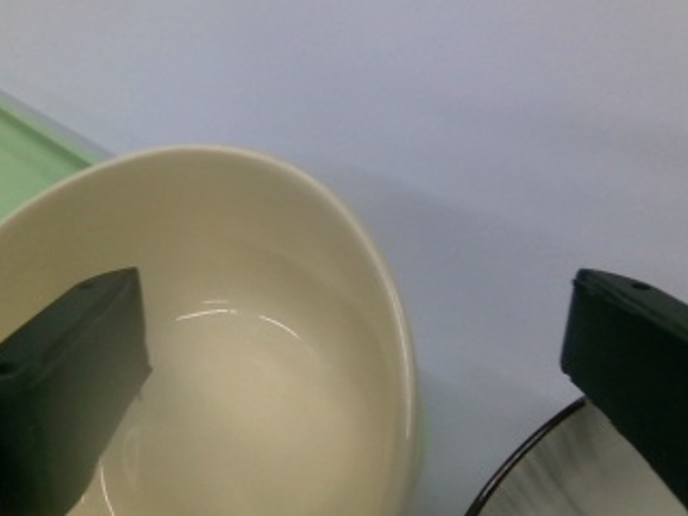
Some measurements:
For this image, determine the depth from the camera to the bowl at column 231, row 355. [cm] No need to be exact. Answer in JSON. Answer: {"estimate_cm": 15}
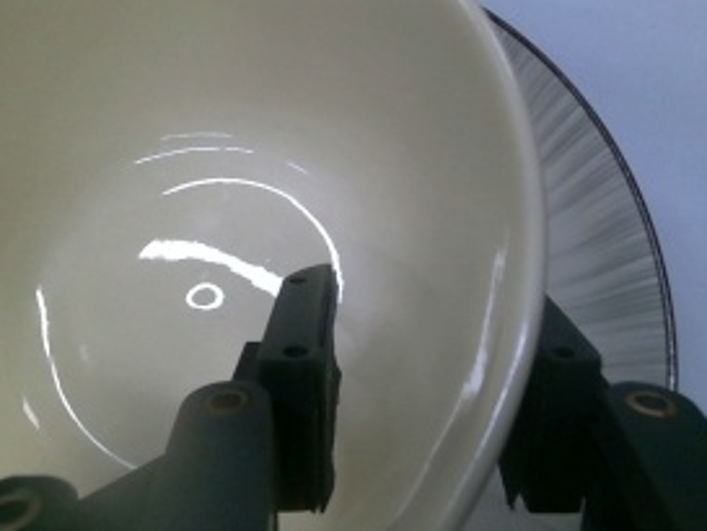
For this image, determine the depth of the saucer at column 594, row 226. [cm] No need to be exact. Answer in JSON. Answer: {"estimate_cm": 12}
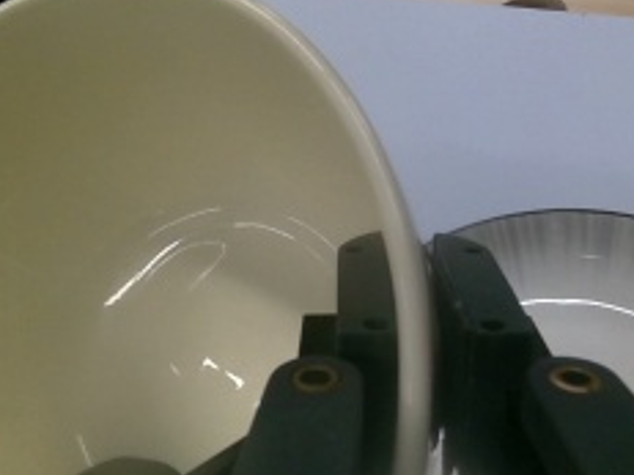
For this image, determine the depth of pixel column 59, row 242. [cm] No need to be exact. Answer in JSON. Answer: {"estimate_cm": 16}
